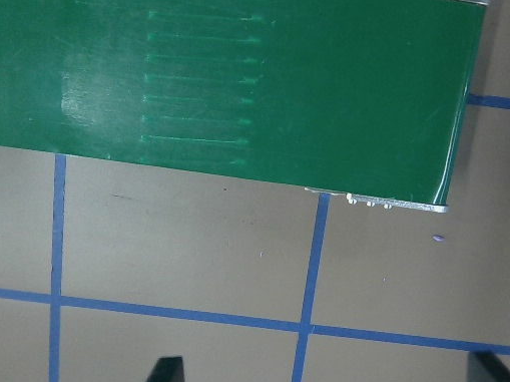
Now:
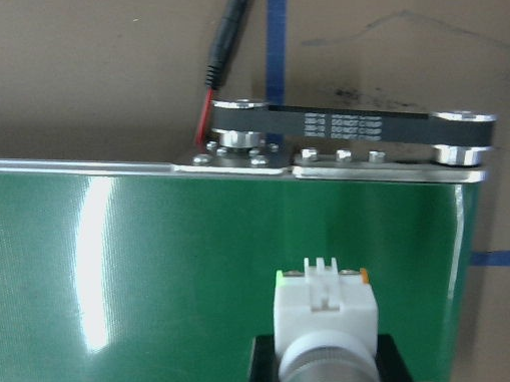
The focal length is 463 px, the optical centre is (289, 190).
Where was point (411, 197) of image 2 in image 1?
[444, 13]
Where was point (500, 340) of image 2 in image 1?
[485, 163]
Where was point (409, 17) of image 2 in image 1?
out of view
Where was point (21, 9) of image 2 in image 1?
out of view
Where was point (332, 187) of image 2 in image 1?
[400, 2]
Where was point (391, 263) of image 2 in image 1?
[428, 55]
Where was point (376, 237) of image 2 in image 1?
[421, 37]
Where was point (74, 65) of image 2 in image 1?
out of view
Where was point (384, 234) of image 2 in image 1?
[426, 35]
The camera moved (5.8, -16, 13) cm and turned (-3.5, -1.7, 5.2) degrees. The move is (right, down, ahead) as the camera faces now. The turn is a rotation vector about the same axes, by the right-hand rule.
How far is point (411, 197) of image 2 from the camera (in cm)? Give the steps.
In image 1: (444, 13)
Lens distortion: small
With the camera's turn undone = (444, 13) rotated by (3.5, 1.7, -5.2) degrees = (445, -37)
Parallax in y = -37 − 197 = -234 px
Pixels from centre = -37 − 190 = -227 px
Depth = (focal length × move down − pixels from centre × move ahead) / parallax = (463 × (-16) − (-227) × 13) / (-234) = (-7408 − (-2951)) / (-234) = -4457 / (-234) = 19.0 cm
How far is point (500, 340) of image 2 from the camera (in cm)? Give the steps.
In image 1: (485, 163)
Lens distortion: small
With the camera's turn undone = (485, 163) rotated by (3.5, 1.7, -5.2) degrees = (498, 115)
Parallax in y = 115 − 340 = -225 px
Pixels from centre = 115 − 190 = -75 px
Depth = (focal length × move down − pixels from centre × move ahead) / parallax = (463 × (-16) − (-75) × 13) / (-225) = (-7408 − (-975)) / (-225) = -6433 / (-225) = 28.6 cm
